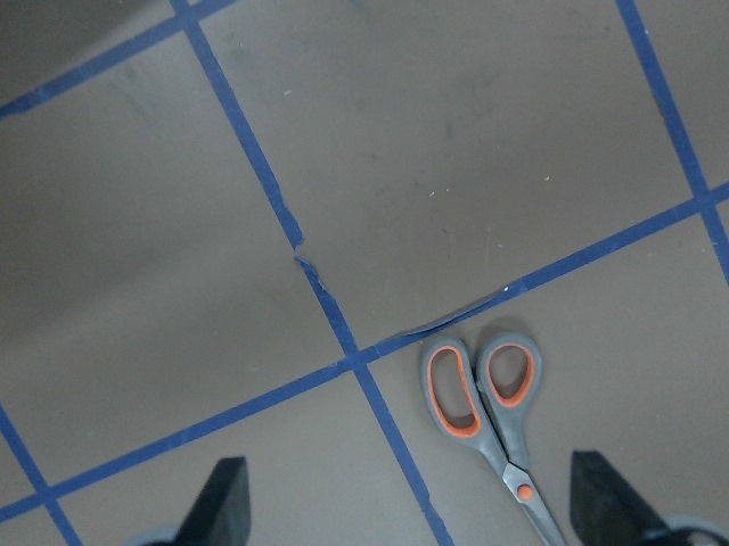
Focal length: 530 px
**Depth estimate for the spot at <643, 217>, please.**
32.6 cm, roughly.

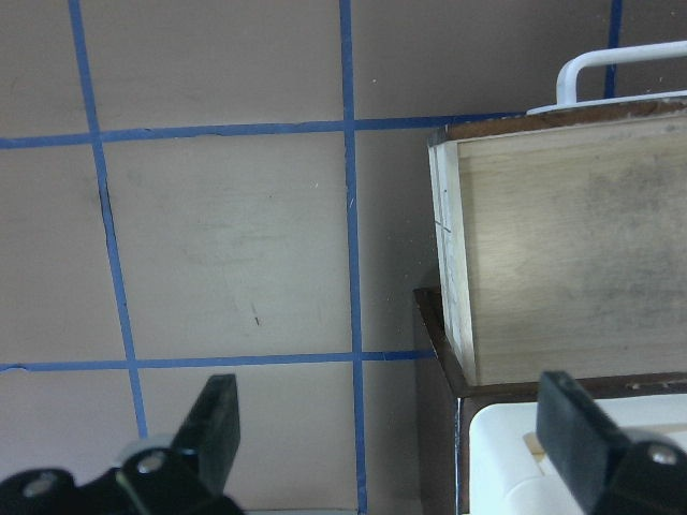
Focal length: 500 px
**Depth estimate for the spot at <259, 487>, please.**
56.7 cm, roughly.

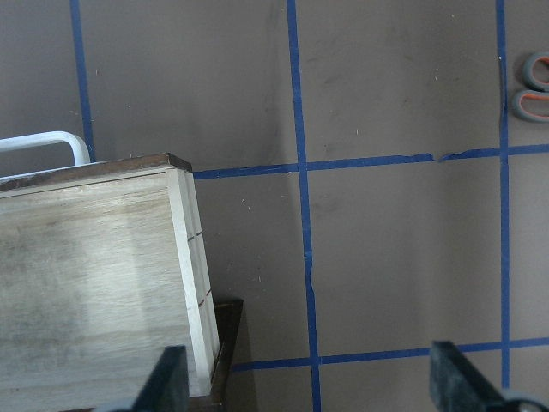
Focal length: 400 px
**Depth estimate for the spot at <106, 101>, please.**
45.4 cm, roughly.

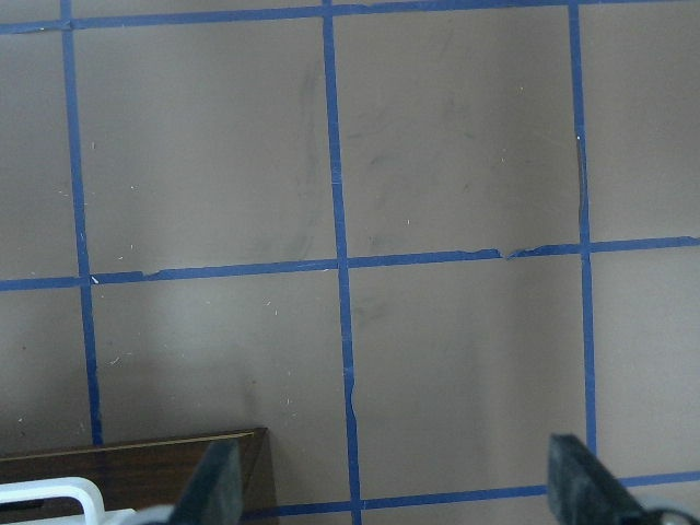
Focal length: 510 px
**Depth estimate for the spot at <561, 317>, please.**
49.6 cm, roughly.

